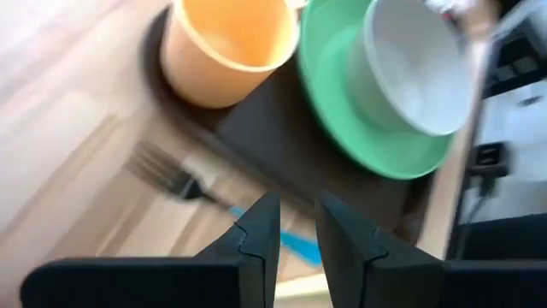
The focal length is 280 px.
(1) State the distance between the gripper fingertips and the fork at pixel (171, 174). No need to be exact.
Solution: Roughly 16 cm.
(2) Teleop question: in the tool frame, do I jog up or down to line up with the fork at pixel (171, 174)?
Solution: Down.
